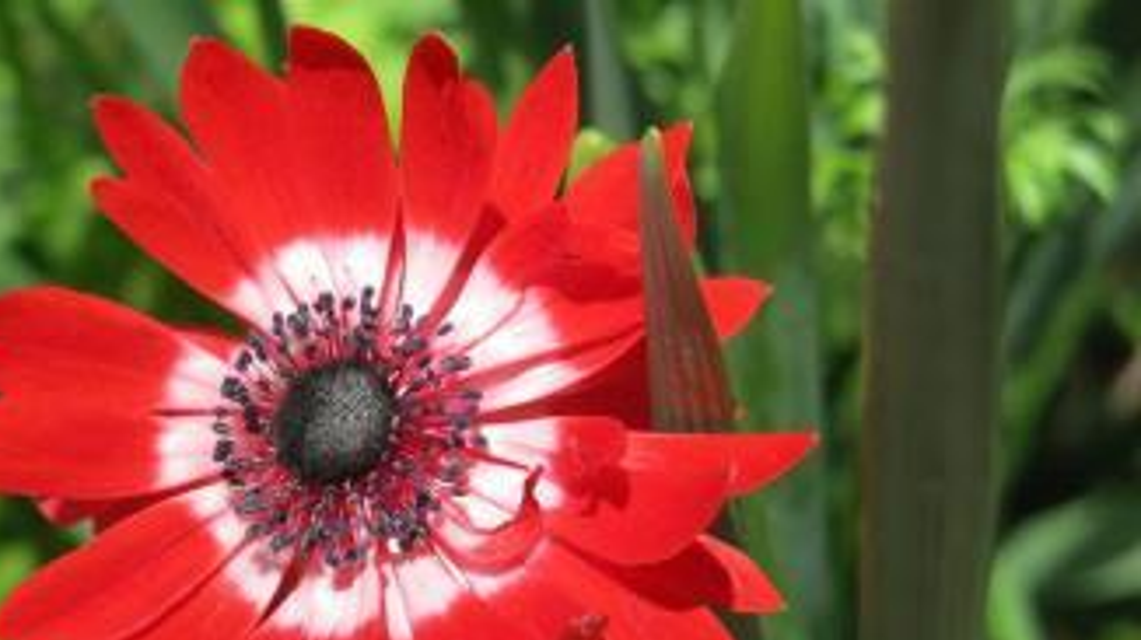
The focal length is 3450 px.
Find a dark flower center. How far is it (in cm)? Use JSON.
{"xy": [344, 428], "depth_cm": 29.4}
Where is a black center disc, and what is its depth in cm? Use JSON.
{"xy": [334, 424], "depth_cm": 29.5}
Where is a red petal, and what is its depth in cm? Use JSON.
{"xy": [64, 449], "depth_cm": 27.8}
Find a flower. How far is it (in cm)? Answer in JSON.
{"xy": [372, 442], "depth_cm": 29.4}
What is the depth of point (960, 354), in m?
0.23
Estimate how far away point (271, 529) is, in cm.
28.8
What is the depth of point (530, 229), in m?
0.27
